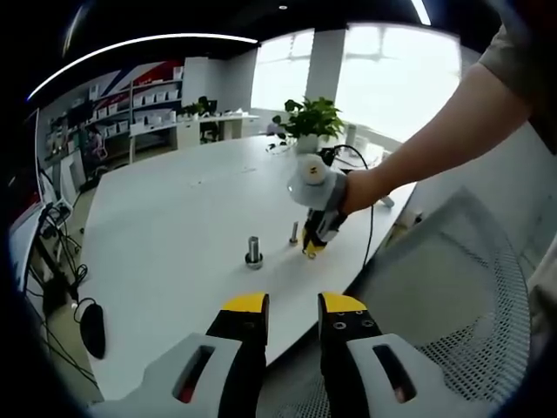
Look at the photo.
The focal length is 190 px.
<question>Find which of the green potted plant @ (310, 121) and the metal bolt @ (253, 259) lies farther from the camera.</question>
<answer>The green potted plant.</answer>
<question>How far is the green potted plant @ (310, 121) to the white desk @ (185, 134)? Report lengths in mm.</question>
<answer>2501 mm.</answer>
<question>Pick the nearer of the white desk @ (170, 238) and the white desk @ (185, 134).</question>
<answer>The white desk @ (170, 238).</answer>
